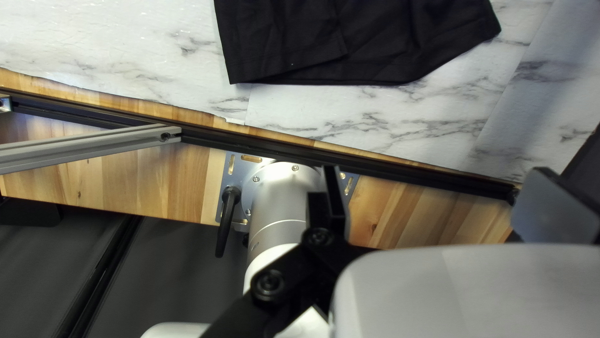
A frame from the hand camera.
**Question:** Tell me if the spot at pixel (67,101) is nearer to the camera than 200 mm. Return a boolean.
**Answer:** false

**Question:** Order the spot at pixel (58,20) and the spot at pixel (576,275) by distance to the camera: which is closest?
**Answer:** It looks like the spot at pixel (576,275) is nearer.

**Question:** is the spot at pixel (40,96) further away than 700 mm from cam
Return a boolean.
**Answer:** false

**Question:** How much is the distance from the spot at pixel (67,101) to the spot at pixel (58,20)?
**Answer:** ~90 mm

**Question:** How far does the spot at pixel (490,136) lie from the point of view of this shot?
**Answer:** That's 443 mm.

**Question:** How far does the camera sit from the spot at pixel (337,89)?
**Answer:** Roughly 400 mm.

